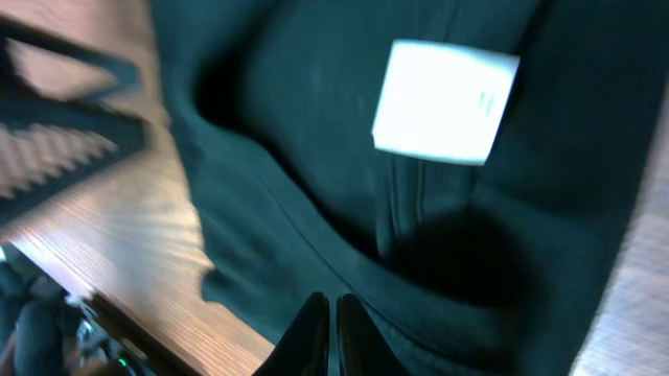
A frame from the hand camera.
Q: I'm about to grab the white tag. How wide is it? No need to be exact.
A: Around 48 mm across.
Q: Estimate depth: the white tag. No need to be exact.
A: The white tag sits about 130 mm away.
